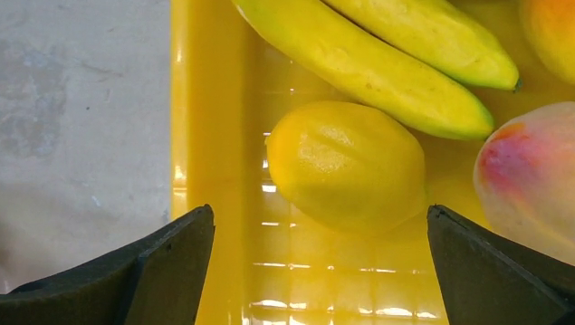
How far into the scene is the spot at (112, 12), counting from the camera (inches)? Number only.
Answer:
10.9
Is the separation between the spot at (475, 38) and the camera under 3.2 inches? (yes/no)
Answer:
No
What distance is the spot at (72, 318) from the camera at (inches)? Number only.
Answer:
2.8
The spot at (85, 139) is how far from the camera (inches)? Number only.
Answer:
11.2
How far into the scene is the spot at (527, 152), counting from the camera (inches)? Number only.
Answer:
5.9
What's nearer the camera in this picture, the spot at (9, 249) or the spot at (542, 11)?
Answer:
spot at (542, 11)
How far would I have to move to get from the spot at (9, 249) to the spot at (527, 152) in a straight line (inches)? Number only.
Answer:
13.4
